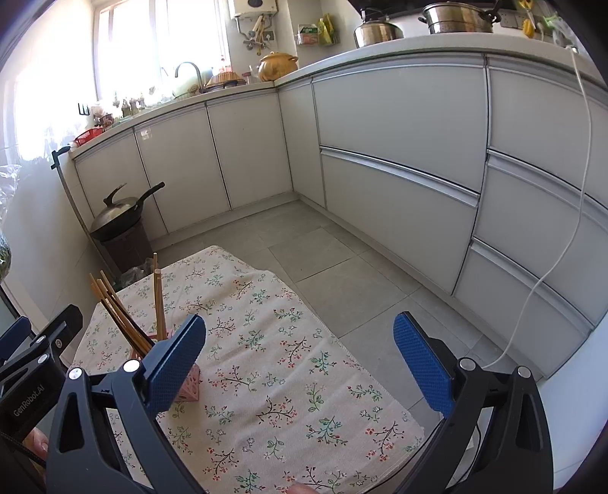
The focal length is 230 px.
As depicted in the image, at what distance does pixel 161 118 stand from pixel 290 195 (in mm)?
920

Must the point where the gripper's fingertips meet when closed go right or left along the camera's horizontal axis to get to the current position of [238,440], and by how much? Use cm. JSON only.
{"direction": "left", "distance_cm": 8.5}

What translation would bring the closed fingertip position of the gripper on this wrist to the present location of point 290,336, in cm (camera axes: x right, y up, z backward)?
(-1.7, -10.8, -25.0)

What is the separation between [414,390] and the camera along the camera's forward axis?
0.472 m

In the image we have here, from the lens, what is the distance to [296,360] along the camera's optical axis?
339 mm

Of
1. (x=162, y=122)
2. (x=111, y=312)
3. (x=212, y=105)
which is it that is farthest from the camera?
(x=212, y=105)

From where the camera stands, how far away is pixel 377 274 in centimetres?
85.2

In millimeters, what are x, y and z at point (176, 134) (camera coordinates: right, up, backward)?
(-634, 599, -976)

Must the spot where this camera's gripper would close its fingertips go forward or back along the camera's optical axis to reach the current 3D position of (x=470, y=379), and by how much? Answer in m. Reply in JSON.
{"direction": "back", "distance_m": 0.074}

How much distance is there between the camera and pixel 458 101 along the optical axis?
34.5 centimetres

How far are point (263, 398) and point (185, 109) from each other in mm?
1254

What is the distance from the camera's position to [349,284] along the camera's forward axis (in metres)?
0.834

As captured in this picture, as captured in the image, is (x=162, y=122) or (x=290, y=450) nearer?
(x=290, y=450)

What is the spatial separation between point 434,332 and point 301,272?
549 mm

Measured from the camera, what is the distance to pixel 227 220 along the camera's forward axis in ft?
4.478

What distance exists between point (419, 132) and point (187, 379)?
72.3cm

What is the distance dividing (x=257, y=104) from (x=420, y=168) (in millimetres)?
966

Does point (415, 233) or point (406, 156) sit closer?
point (406, 156)

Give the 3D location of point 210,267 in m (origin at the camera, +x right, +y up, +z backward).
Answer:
(-0.229, -0.041, -0.566)

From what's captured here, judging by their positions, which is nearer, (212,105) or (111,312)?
(111,312)

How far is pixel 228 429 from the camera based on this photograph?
0.249m

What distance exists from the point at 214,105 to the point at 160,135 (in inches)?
12.55

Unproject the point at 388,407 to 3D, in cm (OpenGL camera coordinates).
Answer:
(12.1, -21.4, -25.2)

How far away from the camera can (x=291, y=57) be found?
3.124 ft

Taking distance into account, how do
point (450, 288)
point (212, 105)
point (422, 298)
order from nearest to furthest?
point (450, 288)
point (422, 298)
point (212, 105)

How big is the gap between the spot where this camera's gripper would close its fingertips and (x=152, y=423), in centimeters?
9.8

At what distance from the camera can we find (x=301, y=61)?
3.981ft
